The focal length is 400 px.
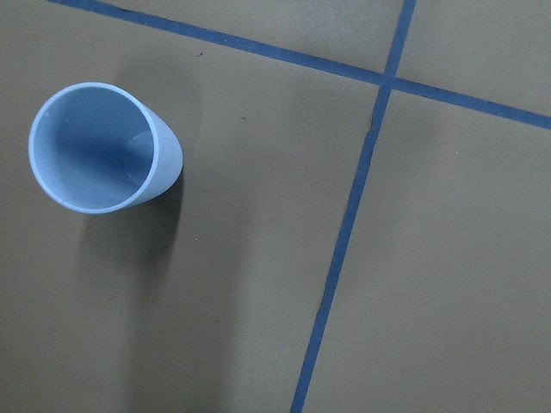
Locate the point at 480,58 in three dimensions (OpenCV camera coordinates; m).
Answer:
(0.170, -0.123, 0.330)

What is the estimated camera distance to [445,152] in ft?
1.098

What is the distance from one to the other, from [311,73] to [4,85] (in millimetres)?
263

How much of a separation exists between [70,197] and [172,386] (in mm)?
195

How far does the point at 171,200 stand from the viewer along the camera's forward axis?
1.124ft

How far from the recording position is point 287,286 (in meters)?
0.343

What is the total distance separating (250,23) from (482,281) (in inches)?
11.56

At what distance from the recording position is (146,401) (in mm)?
351

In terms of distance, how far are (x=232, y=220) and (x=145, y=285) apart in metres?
0.095

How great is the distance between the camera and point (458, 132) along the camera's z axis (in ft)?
1.095

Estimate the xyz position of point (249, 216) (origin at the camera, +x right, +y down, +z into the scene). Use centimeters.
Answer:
(-2.3, 1.0, 34.1)

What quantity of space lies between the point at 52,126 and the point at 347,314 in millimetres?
266

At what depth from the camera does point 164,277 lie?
1.134 feet

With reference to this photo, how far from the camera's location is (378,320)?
0.343 meters

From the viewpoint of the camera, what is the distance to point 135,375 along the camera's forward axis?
0.350 metres

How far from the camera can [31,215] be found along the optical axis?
1.135ft

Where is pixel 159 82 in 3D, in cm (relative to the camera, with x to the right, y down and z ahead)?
(-9.9, -10.5, 33.8)

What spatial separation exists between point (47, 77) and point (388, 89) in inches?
11.42
